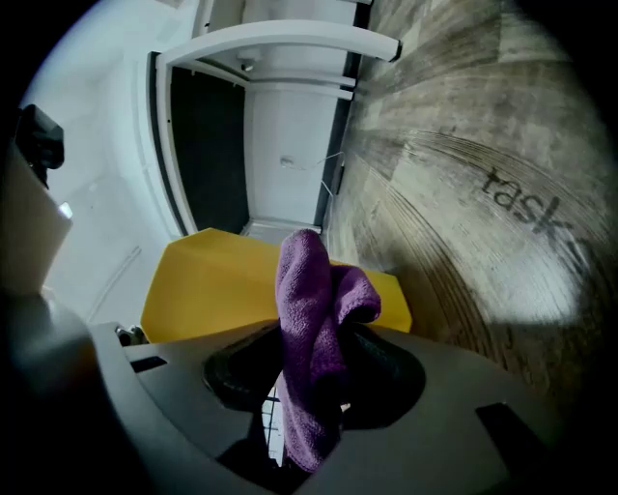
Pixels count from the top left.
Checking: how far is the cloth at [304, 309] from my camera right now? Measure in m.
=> I'd estimate 0.085 metres.
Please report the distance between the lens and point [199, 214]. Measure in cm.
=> Maybe 62.6 centimetres.
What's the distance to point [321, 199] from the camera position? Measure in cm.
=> It's roughly 120.8 centimetres from the lens.
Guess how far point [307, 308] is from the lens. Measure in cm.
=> It's about 8.6 centimetres away.
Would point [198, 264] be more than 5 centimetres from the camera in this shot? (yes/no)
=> yes
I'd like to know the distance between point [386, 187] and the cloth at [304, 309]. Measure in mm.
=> Around 278 millimetres, point to point.
